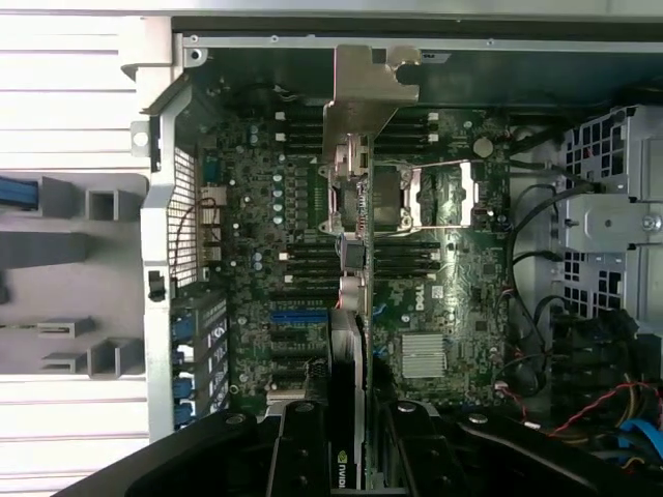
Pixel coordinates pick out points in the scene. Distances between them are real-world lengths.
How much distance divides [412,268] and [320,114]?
0.585 feet

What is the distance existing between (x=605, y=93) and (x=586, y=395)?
271 mm

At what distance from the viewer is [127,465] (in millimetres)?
79

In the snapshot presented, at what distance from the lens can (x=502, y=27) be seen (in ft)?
0.844

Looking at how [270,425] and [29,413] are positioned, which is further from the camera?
[29,413]

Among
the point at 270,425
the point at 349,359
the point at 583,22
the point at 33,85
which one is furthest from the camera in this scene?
the point at 33,85

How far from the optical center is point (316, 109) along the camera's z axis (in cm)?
40.1

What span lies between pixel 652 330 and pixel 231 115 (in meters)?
0.415

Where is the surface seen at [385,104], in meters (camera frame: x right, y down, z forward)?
(0.016, -0.044, 0.120)

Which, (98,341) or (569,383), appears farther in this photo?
(98,341)

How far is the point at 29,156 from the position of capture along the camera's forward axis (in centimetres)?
41.7

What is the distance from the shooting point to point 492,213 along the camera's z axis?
0.401 meters

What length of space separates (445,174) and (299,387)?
260 millimetres

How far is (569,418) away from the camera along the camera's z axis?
1.157ft

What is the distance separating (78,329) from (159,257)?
0.712 ft

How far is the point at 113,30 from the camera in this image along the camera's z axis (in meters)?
0.413

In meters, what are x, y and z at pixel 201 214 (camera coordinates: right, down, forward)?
(-0.119, -0.035, 0.375)

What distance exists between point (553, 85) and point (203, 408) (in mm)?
393

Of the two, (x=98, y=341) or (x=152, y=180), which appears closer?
(x=152, y=180)

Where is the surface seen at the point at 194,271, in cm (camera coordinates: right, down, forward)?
(-12.1, 1.6, 36.2)

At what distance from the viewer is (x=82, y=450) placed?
1.407 feet

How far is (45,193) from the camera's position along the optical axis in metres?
0.380

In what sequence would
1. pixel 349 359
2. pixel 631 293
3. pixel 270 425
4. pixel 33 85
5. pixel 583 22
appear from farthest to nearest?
pixel 33 85 > pixel 631 293 > pixel 583 22 > pixel 349 359 > pixel 270 425
